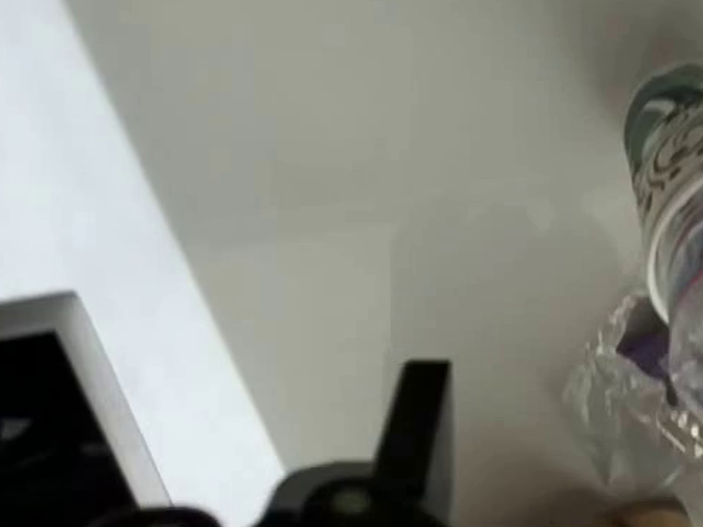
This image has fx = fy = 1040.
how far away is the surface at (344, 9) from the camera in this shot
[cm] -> About 45 centimetres from the camera.
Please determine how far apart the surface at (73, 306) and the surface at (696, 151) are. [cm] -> It comes to 32 centimetres.
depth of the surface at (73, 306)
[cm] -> Its depth is about 54 centimetres.
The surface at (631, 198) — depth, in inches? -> About 19 inches.
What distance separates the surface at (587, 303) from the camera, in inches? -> The surface at (587, 303) sits about 21 inches away.
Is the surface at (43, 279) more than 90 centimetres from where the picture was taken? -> no
